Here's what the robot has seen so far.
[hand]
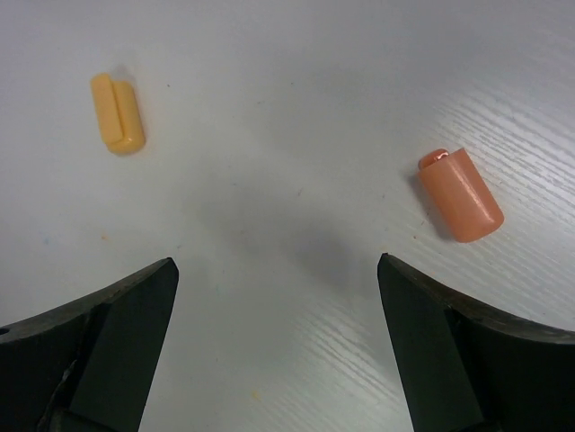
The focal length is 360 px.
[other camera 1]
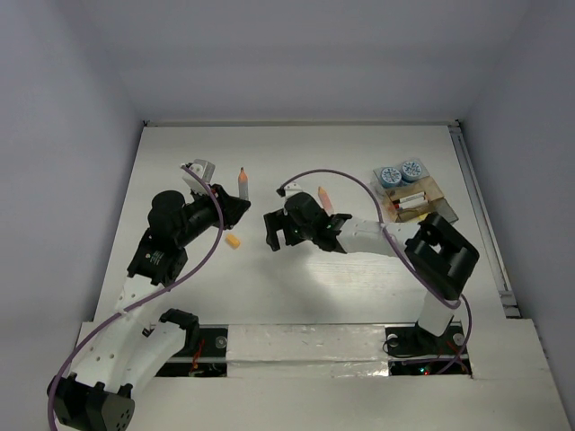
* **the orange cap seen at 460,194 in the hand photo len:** 5 centimeters.
